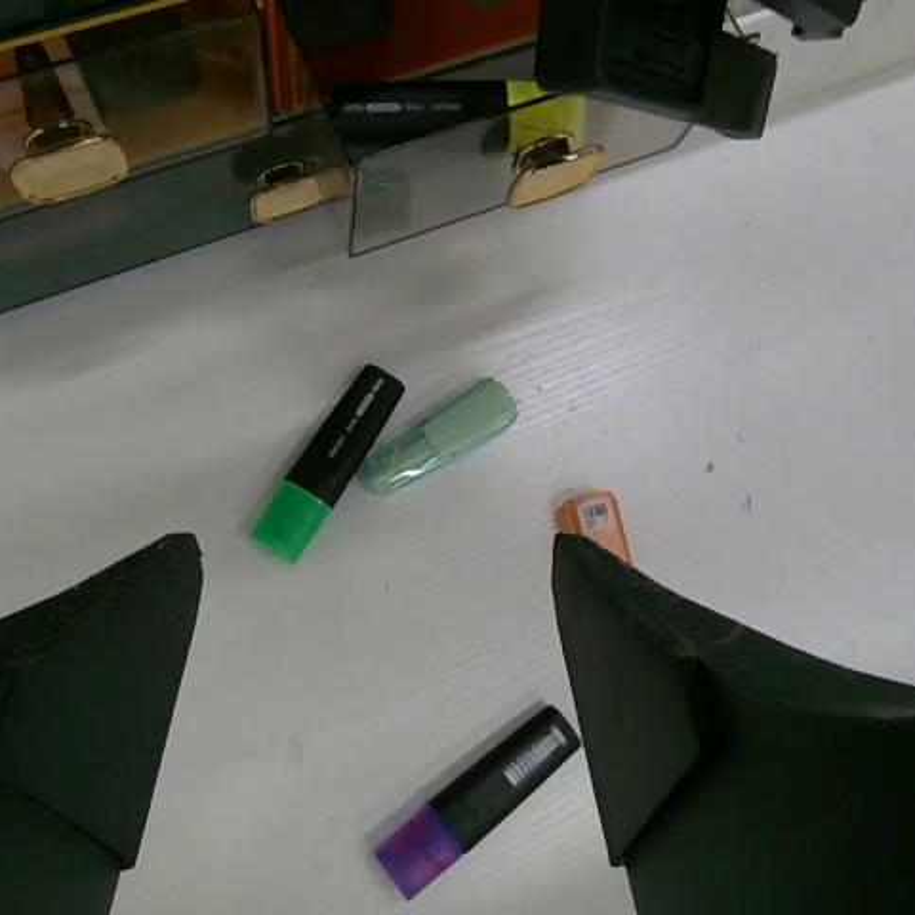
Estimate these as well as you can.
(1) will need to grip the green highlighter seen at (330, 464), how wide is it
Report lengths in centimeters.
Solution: Approx. 2.6 cm.
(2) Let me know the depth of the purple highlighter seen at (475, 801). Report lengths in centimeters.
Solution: Approx. 32.7 cm.
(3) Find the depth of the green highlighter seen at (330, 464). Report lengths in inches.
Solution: Approx. 13.9 in.
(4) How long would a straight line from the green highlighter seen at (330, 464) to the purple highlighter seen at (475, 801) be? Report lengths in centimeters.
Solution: Approx. 16.4 cm.
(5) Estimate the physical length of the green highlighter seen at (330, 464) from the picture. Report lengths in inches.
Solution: Approx. 4.1 in.
